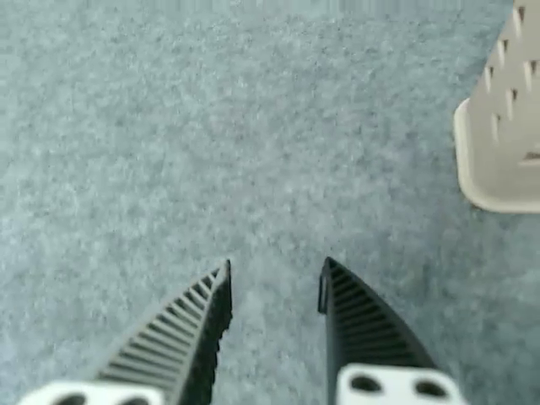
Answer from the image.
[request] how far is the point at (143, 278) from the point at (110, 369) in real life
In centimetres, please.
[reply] They're about 14.7 cm apart.
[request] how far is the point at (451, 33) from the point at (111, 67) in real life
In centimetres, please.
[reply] They're about 24.4 cm apart.
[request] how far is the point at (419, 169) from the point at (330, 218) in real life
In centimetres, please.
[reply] They're about 5.8 cm apart.
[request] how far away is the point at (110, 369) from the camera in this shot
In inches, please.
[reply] Depth: 3.1 in.
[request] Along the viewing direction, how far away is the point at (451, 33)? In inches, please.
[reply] The camera is 9.8 in from the point at (451, 33).
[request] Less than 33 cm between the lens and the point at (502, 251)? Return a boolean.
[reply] True
